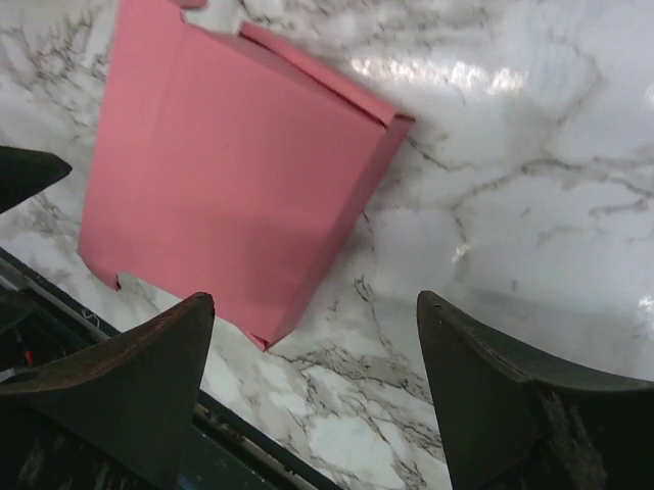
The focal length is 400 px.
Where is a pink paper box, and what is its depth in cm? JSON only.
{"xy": [241, 158], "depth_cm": 15.6}
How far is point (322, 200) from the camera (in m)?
0.158
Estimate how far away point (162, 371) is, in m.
0.103
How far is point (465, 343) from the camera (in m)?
0.094
